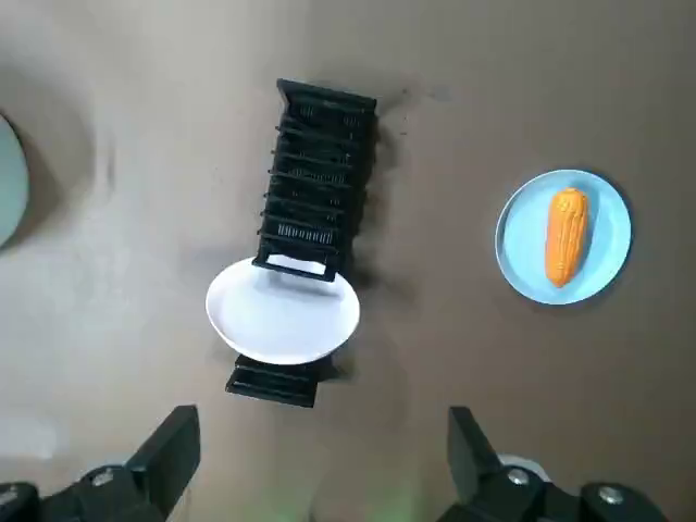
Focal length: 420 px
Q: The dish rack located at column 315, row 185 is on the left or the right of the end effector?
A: left
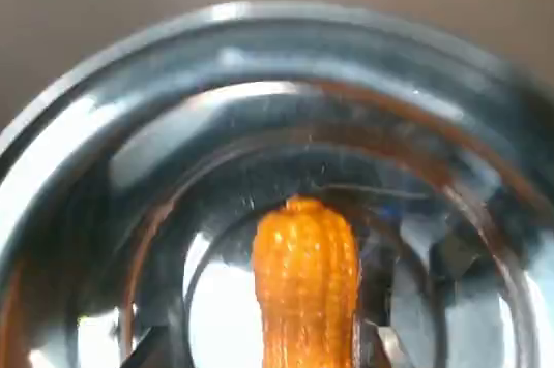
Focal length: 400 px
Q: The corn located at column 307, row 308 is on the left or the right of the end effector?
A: right
